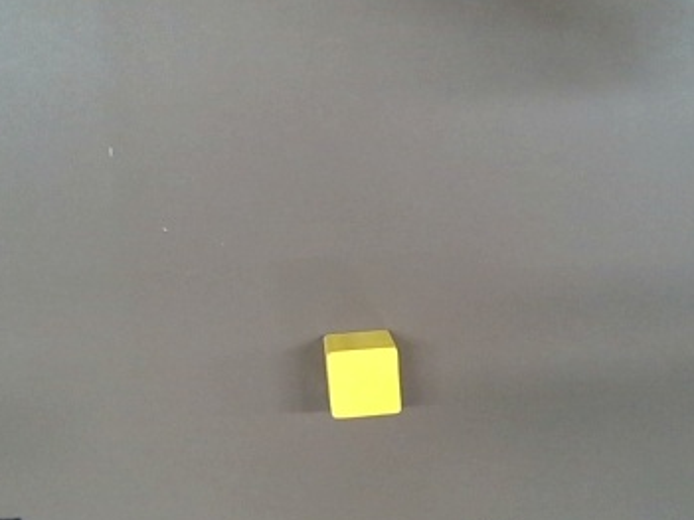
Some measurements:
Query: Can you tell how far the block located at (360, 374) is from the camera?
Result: About 53.7 cm
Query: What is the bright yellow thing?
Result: It looks like a small yellow block.
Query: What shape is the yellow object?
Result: A cube with slightly rounded corners.
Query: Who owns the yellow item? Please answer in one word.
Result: Unknown
